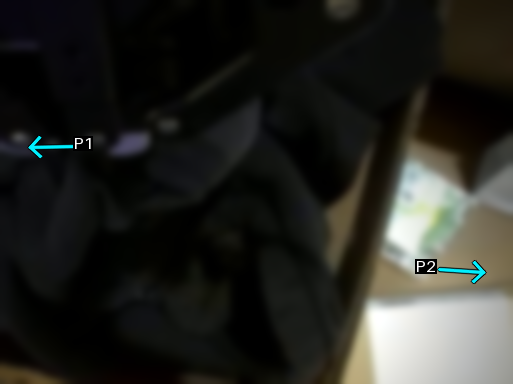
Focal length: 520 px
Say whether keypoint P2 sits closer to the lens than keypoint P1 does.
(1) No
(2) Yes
1
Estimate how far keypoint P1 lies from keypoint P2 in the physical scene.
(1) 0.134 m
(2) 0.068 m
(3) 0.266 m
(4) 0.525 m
4
